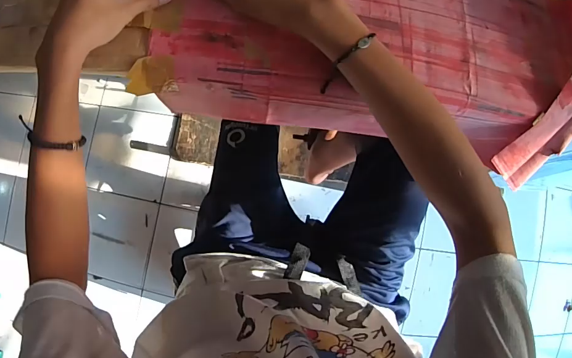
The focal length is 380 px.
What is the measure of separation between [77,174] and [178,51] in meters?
0.154

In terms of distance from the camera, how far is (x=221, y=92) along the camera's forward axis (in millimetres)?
392

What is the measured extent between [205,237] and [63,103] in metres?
0.331

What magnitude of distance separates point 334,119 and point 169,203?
880 millimetres

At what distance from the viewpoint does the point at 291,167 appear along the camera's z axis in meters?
1.218

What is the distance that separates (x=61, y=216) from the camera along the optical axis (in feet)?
0.988

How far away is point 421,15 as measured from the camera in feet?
1.207

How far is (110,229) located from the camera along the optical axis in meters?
1.149

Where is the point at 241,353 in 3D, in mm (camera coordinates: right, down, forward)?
(-34, 170, 342)

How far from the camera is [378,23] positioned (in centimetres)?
36.3

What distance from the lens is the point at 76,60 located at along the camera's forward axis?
0.902 feet

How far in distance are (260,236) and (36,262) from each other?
316 mm

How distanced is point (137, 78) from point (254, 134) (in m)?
0.300

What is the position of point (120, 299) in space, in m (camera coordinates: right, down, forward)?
(-0.515, 0.401, 1.100)

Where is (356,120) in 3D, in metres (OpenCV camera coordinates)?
(0.081, -0.063, 0.421)

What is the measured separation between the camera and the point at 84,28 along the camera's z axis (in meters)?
0.272

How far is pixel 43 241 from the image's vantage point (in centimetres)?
30.0

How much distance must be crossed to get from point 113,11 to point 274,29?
0.506 ft
